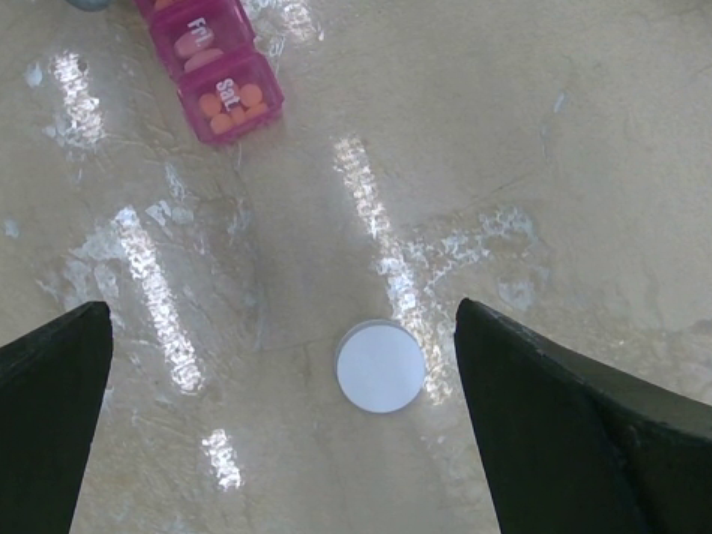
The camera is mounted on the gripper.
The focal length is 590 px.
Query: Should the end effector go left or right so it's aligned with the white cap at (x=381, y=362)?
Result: Right
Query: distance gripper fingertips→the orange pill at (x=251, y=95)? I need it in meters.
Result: 0.13 meters
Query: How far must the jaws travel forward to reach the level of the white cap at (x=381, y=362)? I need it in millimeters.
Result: 42 millimeters
